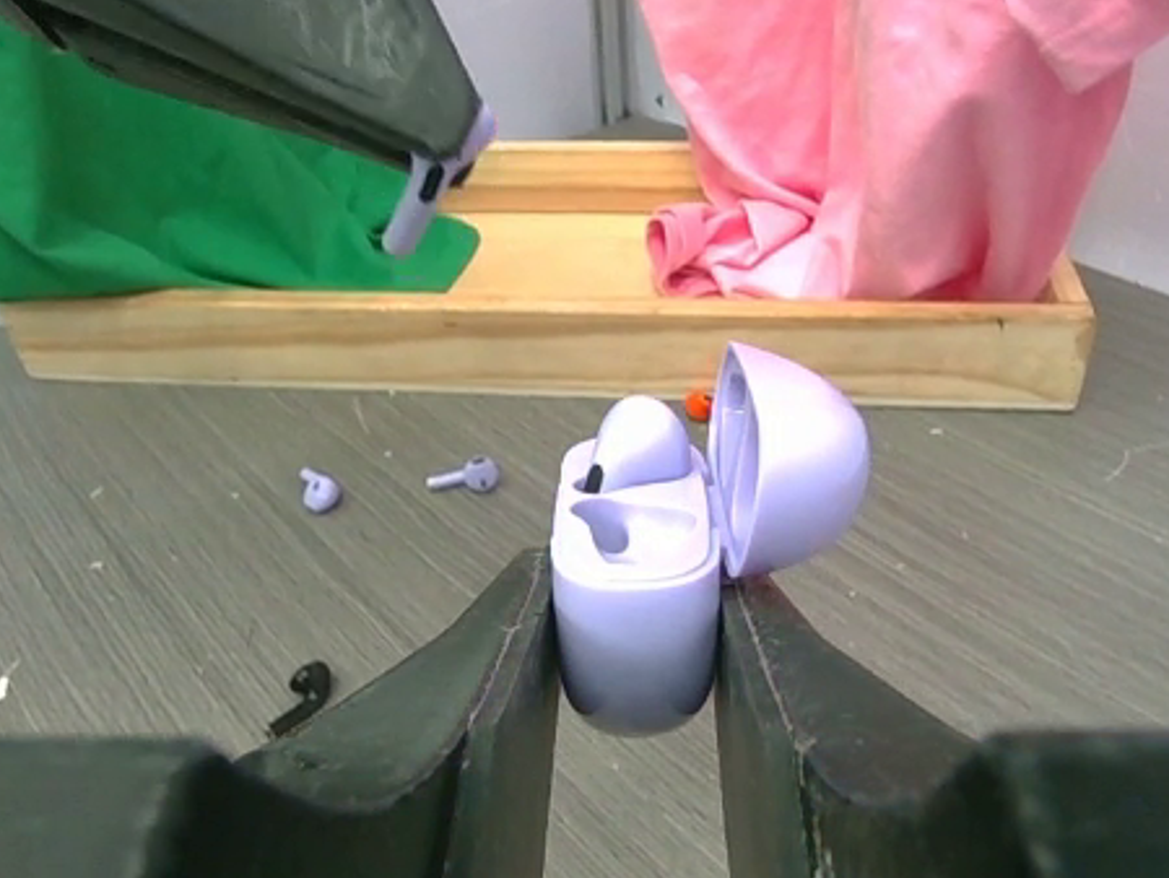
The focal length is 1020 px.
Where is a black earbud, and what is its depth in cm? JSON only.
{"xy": [310, 681], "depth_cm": 37.2}
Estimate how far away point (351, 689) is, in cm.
37.8
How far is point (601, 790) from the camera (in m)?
0.34
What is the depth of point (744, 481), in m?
0.12
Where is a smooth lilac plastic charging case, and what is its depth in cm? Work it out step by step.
Pixel: (645, 557)
Edges: (561, 669), (806, 368)
Size in pixels = √((806 - 561)² + (669 - 368)²) = 388 px
Real size ≈ 4.7 cm
Depth = focal length × real size / size in pixels = 1020 × 4.7 / 388 = 12.4 cm
